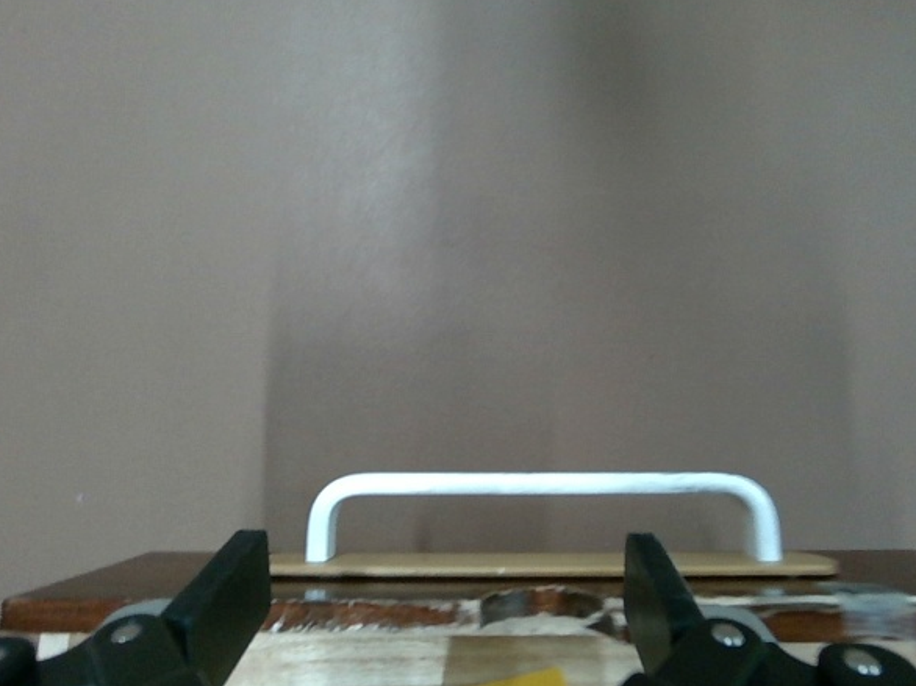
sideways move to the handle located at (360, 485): Left 3.4 cm.
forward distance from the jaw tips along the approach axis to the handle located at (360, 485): 5.3 cm.
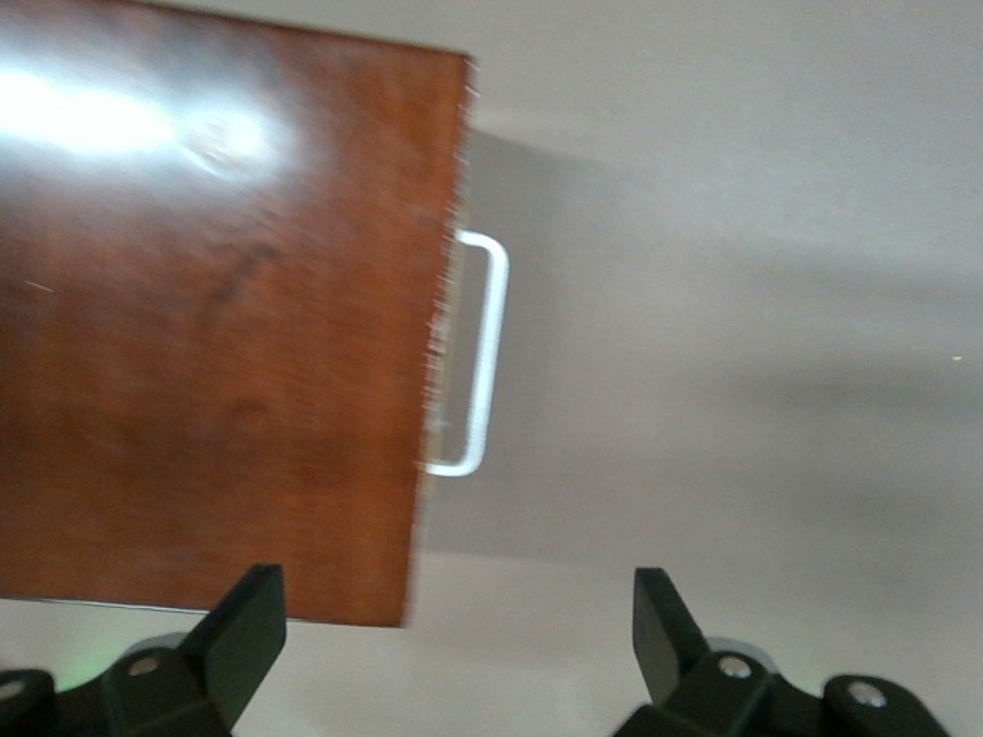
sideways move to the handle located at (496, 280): Right 1.0 cm.
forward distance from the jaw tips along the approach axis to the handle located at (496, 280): 39.2 cm.
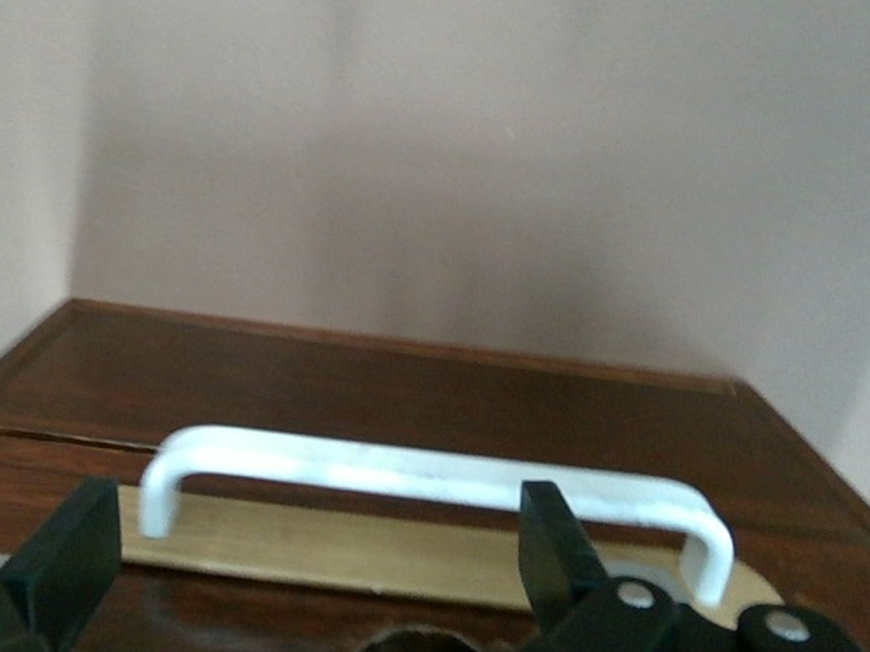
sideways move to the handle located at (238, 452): Left 2.3 cm.
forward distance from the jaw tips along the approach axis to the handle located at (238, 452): 2.0 cm.
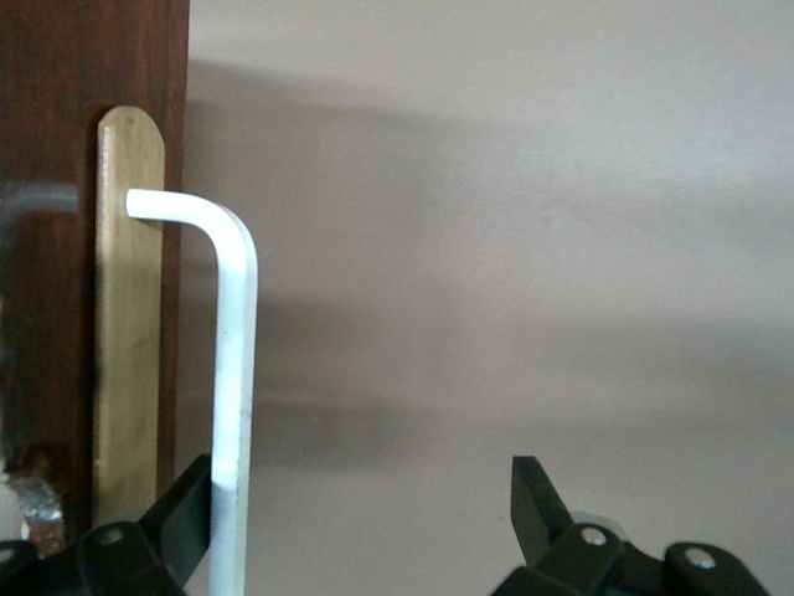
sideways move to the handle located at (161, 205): Left 5.4 cm.
